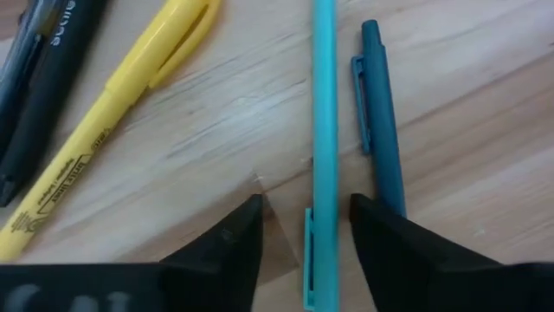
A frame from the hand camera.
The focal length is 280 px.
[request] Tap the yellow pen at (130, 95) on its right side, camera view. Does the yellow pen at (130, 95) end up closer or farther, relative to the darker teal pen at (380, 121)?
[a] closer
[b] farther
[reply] b
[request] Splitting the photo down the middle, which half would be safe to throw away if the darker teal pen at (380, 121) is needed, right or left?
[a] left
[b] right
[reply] a
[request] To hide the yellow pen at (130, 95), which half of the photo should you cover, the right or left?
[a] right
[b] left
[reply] b
